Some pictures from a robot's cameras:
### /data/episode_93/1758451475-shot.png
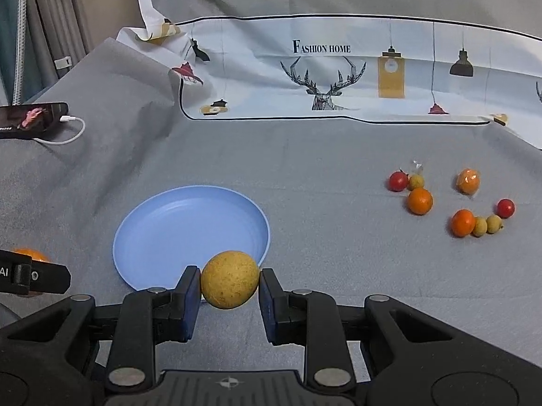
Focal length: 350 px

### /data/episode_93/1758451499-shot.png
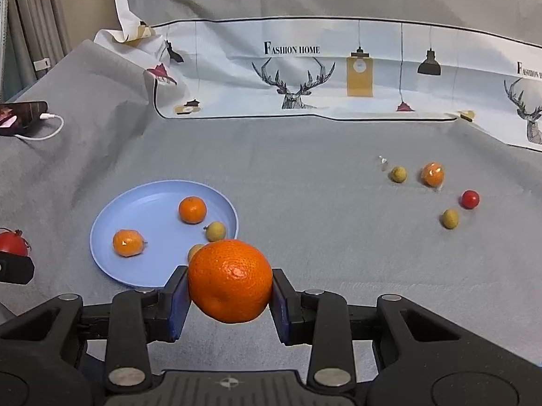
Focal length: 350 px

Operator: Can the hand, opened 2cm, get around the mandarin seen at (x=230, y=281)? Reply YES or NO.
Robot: NO
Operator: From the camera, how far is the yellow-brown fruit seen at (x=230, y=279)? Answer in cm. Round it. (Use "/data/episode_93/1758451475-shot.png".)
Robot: 13cm
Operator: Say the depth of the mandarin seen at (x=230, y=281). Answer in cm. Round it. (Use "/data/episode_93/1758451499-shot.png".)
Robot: 12cm
